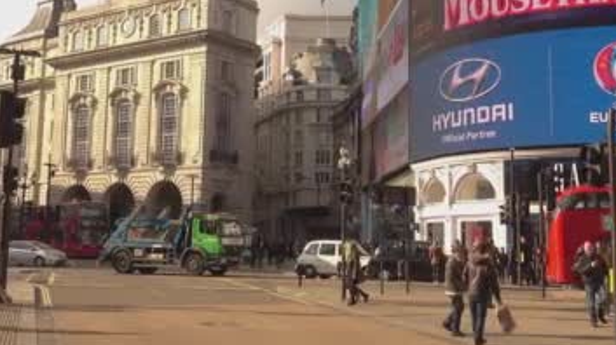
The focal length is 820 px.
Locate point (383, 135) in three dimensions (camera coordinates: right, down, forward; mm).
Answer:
(5541, -2780, 60426)

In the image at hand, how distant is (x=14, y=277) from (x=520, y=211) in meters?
24.3

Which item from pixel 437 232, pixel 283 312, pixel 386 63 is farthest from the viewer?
pixel 386 63

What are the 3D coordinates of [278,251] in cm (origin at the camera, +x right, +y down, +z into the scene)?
(-222, 591, 6157)

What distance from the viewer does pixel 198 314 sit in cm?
1958

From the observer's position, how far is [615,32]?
41466mm

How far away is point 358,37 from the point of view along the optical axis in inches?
2987

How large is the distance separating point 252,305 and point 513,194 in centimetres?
1633

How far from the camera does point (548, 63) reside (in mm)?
42540

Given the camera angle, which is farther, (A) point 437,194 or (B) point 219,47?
(B) point 219,47

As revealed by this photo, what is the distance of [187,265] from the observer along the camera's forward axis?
38816mm

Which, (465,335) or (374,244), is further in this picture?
(374,244)

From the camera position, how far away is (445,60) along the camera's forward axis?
154 feet

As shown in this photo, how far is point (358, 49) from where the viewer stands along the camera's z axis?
76367 mm

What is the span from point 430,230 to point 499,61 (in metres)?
12.0

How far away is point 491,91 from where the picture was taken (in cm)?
4445

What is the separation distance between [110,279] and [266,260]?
41685 millimetres

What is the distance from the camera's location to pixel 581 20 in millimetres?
41923

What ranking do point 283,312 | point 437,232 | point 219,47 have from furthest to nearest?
point 219,47 → point 437,232 → point 283,312

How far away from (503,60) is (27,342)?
115ft

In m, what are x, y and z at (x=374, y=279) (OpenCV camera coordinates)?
(3.20, 5.17, 39.92)

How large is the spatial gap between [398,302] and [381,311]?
340cm
